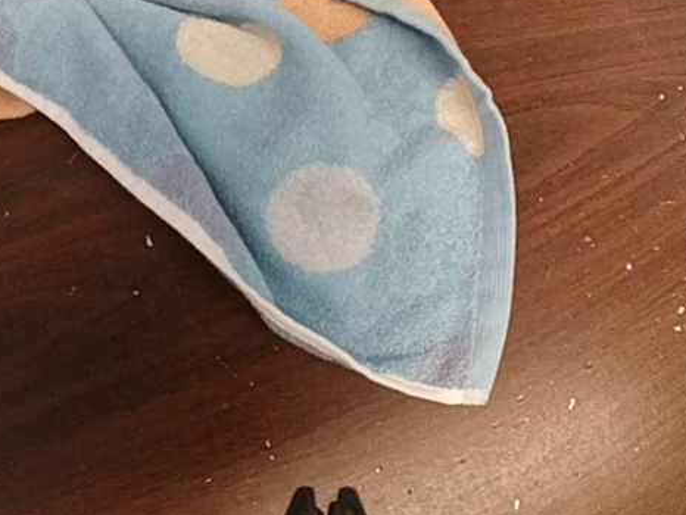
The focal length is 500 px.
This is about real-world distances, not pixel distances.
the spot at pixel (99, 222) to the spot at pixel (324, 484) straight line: 0.14 metres.
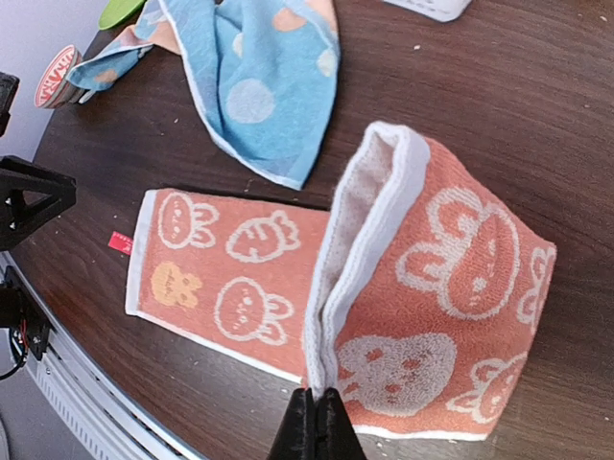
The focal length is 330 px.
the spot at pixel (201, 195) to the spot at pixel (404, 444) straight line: 0.25 metres.
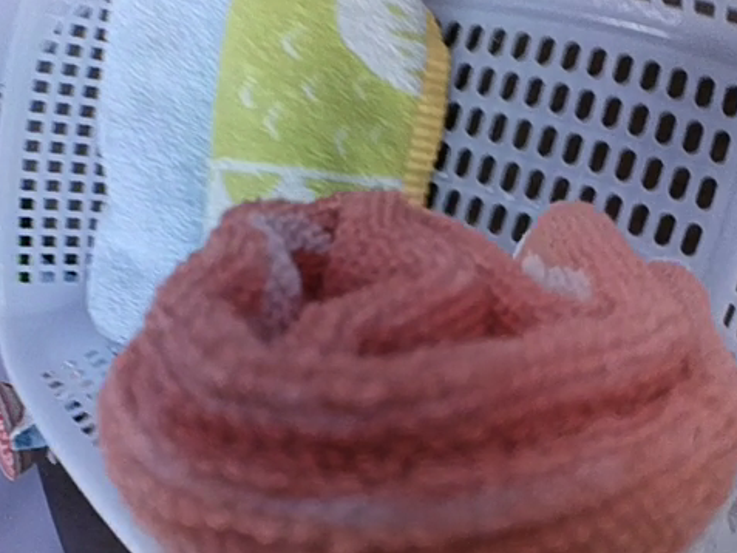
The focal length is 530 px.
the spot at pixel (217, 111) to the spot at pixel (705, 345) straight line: 0.17 metres.
